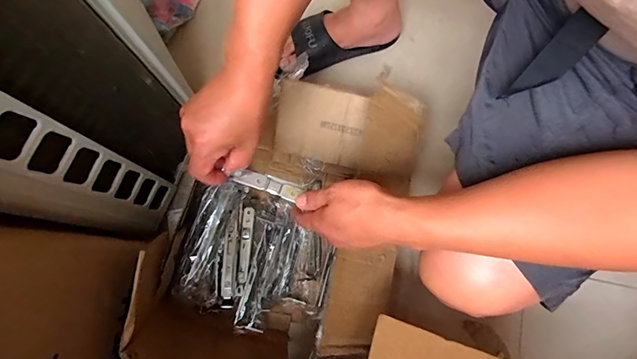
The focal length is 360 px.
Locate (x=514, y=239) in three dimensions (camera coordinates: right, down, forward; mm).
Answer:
(171, 53, 315)

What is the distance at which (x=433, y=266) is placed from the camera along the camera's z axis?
0.40 meters

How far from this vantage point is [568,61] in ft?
1.12

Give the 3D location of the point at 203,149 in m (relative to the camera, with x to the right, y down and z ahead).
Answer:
(-0.127, -0.034, 0.399)

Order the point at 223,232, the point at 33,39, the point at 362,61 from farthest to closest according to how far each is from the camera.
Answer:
1. the point at 362,61
2. the point at 223,232
3. the point at 33,39

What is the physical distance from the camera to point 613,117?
352mm

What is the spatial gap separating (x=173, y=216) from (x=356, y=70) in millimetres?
488

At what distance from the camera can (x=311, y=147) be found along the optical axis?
65.5 centimetres

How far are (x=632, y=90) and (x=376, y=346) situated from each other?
376 mm

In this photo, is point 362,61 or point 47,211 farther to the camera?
point 362,61

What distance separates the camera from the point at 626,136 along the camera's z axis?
351mm

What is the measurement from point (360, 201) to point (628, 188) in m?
0.22

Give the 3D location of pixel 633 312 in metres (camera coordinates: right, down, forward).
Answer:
(0.590, 0.249, 0.675)

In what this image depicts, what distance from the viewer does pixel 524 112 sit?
387 millimetres

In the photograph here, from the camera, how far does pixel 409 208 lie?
0.36 m

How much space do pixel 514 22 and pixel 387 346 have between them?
0.41 meters

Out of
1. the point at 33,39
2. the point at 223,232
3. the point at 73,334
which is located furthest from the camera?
the point at 223,232

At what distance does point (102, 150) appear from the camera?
473 mm

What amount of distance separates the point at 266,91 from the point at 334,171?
33.4 cm

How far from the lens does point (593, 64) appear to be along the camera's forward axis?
36.9cm

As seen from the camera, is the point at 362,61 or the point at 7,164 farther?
the point at 362,61

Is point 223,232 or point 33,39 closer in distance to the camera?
point 33,39

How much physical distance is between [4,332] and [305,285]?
448 mm
